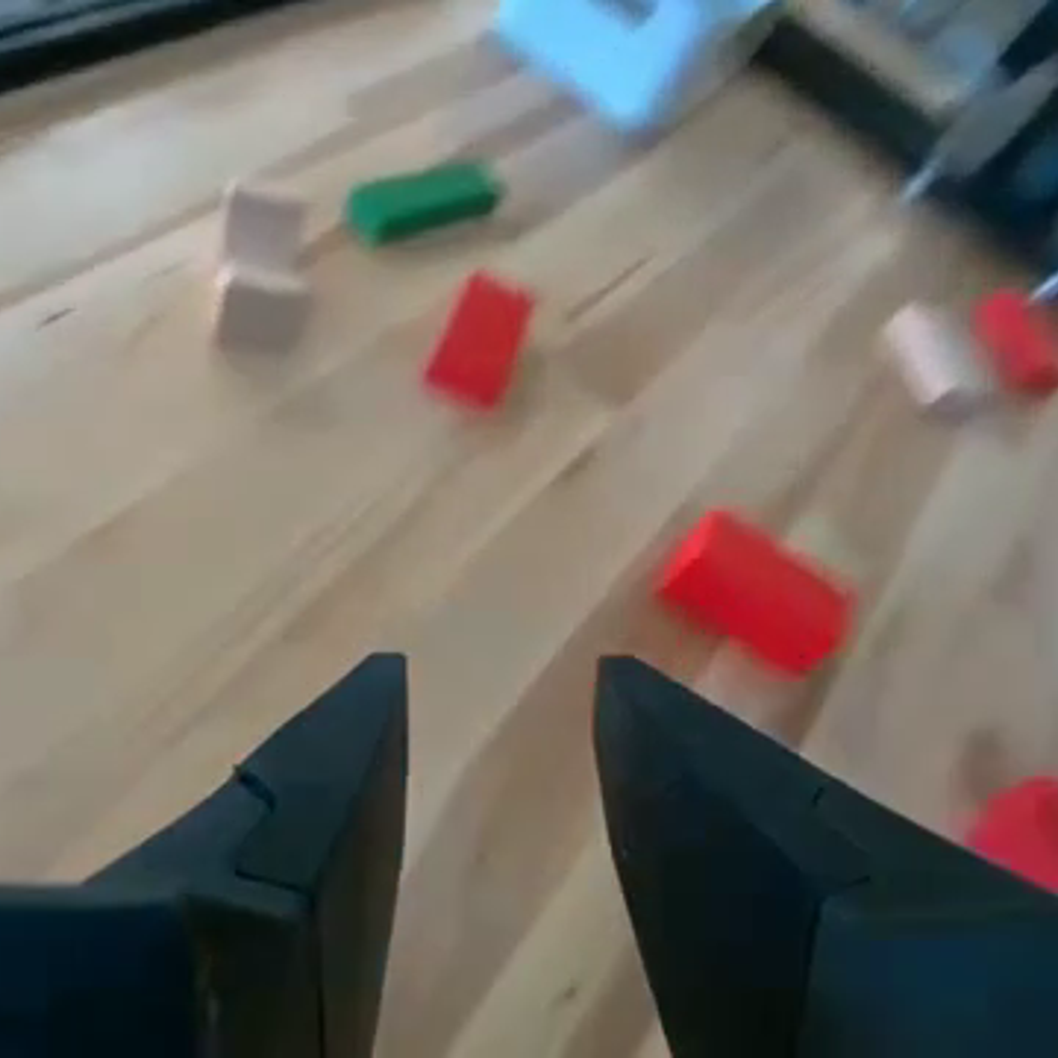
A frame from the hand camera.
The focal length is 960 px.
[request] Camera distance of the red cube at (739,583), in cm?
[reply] 34.1 centimetres
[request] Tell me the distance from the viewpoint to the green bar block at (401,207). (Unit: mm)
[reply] 416 millimetres
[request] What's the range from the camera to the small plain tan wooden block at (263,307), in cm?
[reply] 34.8 centimetres
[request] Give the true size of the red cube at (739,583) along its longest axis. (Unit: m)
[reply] 0.064 metres
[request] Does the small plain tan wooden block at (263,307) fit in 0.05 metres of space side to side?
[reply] yes
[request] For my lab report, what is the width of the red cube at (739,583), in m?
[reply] 0.038 metres
